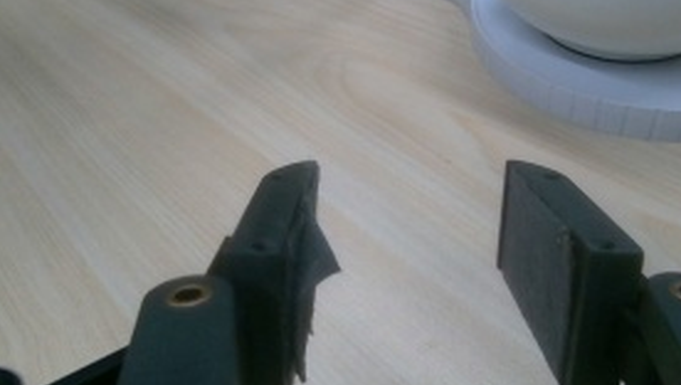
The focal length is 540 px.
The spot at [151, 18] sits 34 centimeters from the camera.
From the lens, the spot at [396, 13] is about 29 centimeters away.
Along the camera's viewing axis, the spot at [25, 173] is 26 centimeters out.
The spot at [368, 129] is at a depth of 23 centimeters.
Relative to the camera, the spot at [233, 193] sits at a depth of 22 centimeters.
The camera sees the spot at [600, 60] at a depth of 22 centimeters.
